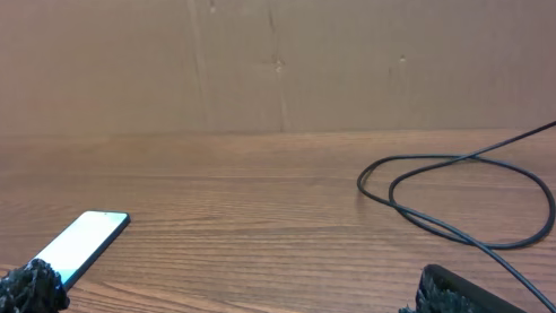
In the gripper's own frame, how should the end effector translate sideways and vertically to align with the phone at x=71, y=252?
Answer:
left 19.5 cm, down 21.1 cm
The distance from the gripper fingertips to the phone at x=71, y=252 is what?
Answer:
38.5 cm
